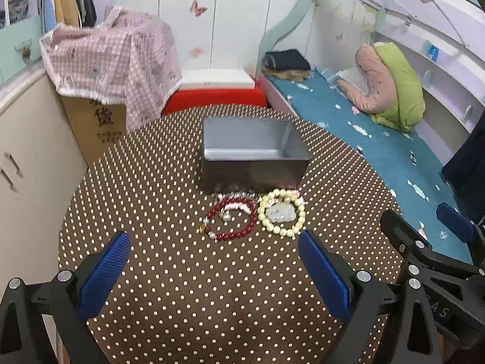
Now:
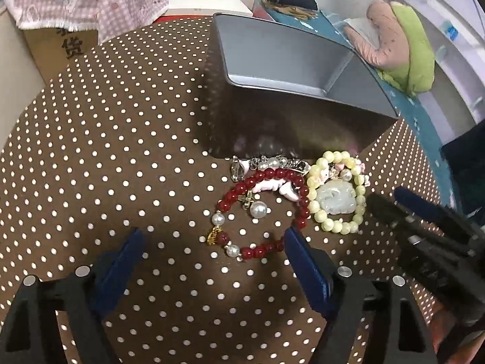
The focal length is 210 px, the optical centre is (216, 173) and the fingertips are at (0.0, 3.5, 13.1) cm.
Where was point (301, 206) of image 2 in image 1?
[252, 216]
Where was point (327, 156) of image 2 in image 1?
[275, 191]
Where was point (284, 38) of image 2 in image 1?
[246, 124]
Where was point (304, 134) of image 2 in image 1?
[258, 178]
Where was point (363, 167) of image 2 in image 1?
[299, 194]
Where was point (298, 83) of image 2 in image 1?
[257, 148]
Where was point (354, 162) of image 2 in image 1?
[292, 192]
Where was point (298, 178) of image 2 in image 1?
[251, 203]
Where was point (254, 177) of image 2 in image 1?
[224, 202]
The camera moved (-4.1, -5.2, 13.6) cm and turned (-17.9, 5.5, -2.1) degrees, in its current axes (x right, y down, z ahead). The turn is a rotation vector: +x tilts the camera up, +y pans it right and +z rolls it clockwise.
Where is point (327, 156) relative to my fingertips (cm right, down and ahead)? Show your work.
Match in image 1: (275, 191)
Lens distortion: too large to triangulate
Depth by eye: about 15.4 cm
Right of the camera: about 9.1 cm
Down from the camera: about -1.4 cm
From the fingertips = (right, down, depth) - fingertips = (9.1, -1.4, 15.4) - (0.0, 3.5, 13.1) = (9.1, -4.9, 2.3) cm
If I closed now, would that point be between the fingertips? no
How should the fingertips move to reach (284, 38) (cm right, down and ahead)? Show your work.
Match in image 1: (246, 124)
Lens distortion: too large to triangulate
Depth by eye: about 15.2 cm
Right of the camera: about 6.1 cm
Down from the camera: about -12.1 cm
From the fingertips = (right, down, depth) - fingertips = (6.1, -12.1, 15.2) - (0.0, 3.5, 13.1) = (6.1, -15.6, 2.1) cm
If I closed now, would that point be between the fingertips? no
